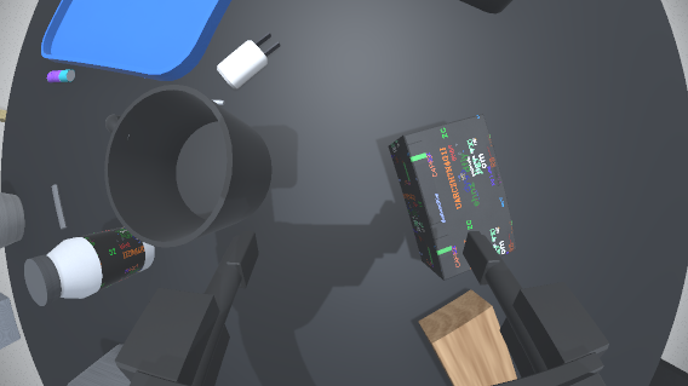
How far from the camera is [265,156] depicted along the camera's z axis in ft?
0.656

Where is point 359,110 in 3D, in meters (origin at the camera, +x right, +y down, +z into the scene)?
(0.012, -0.064, 0.217)

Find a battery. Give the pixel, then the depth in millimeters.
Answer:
(61, 76), 192 millimeters

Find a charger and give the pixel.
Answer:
(245, 62)

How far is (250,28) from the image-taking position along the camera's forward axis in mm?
212

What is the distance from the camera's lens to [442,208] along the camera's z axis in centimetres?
16.9

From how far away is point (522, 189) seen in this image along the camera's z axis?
22.3cm

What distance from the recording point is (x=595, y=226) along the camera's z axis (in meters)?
0.228

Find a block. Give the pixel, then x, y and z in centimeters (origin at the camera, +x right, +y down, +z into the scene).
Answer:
(469,343), at (9.6, 11.4, 18.5)

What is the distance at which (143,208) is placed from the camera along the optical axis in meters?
0.153

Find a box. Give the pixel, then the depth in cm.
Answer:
[452, 191], 16.9 cm

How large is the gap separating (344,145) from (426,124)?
0.068 meters

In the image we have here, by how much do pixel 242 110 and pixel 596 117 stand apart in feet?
1.183

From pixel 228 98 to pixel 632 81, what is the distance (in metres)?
0.489

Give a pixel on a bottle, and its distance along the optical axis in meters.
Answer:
[86, 265], 0.130 meters

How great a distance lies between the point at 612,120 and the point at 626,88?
0.236ft

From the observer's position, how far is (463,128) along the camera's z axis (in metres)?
0.168

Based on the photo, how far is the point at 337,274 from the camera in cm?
22.0

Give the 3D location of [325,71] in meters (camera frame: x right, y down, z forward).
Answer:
(-0.015, -0.096, 0.215)
